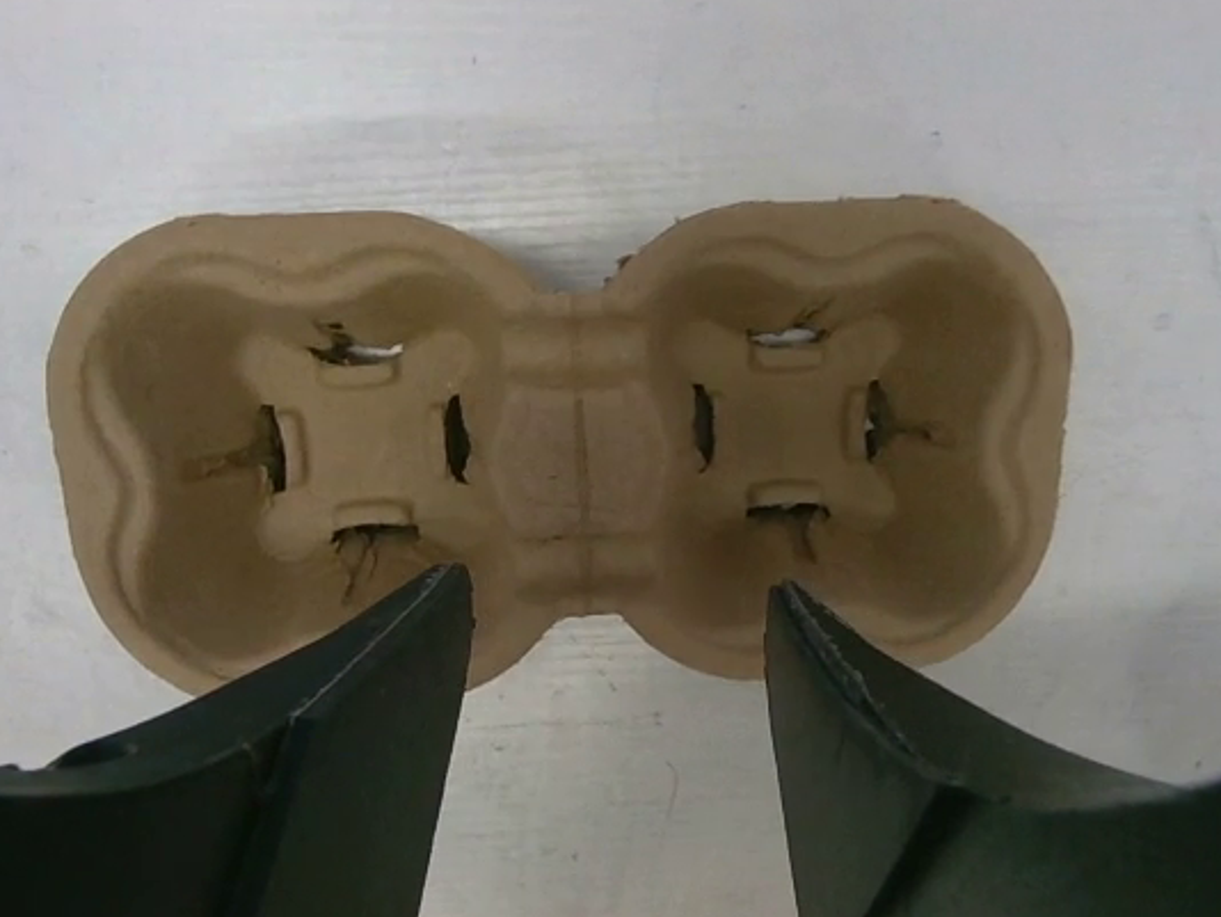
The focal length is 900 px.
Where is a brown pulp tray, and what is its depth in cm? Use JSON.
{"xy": [312, 408], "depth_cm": 22.9}
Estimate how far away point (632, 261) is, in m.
0.190
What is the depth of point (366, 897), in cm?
9.9
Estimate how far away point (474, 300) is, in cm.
19.3
